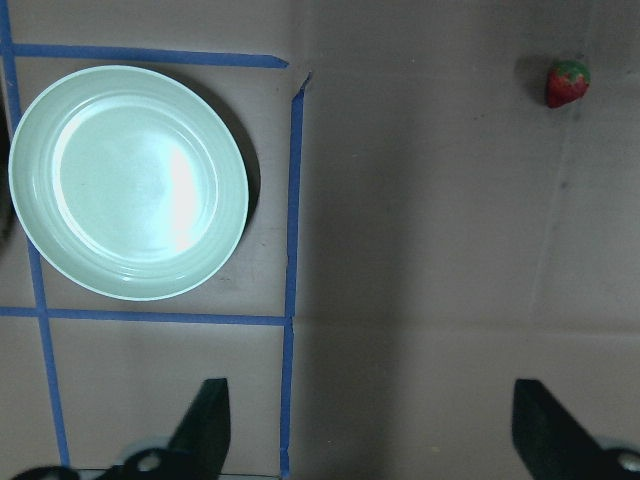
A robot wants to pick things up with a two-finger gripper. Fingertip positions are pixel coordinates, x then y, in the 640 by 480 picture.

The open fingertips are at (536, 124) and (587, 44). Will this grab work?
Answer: Yes

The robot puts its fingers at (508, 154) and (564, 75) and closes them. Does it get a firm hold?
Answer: No

